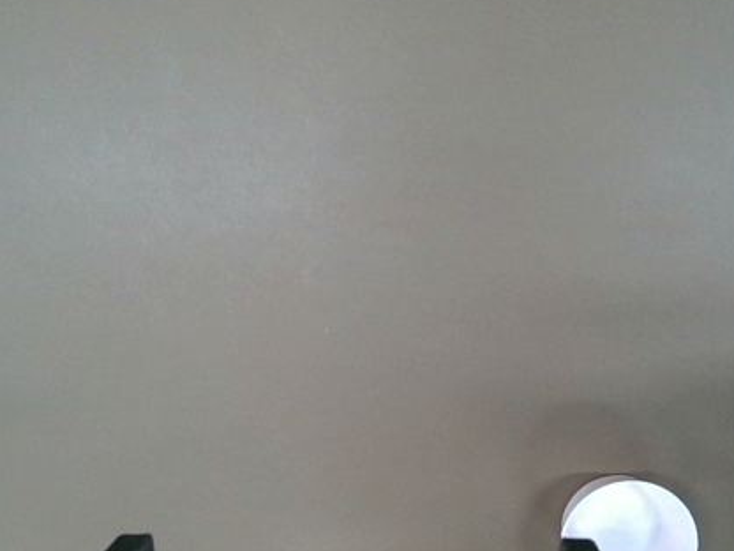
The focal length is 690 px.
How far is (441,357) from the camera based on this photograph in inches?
23.60

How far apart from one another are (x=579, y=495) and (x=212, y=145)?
43.9 centimetres

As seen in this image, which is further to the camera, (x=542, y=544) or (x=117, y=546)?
(x=542, y=544)

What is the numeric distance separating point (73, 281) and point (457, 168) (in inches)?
13.89

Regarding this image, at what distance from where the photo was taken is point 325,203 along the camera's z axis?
597 mm

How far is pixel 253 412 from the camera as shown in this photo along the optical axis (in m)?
0.615

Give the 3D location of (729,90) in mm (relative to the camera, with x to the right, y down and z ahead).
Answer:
(303, -154, 565)

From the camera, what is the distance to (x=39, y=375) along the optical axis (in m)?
0.626

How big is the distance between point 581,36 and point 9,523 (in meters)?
0.674

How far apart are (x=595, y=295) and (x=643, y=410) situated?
11.2 cm

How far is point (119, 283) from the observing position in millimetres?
615

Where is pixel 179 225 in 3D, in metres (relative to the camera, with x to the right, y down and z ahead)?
(-0.163, -0.043, 0.608)

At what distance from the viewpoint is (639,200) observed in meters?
0.577

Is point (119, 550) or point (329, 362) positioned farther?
point (329, 362)

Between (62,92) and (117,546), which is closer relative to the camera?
(117,546)

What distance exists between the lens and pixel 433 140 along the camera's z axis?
23.09 inches

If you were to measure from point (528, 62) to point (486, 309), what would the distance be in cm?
21.0

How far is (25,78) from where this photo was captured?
60.8 cm

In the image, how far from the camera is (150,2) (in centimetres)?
59.5

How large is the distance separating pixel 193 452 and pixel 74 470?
113 millimetres

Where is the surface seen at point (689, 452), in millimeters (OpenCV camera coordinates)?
(289, 159, 589)
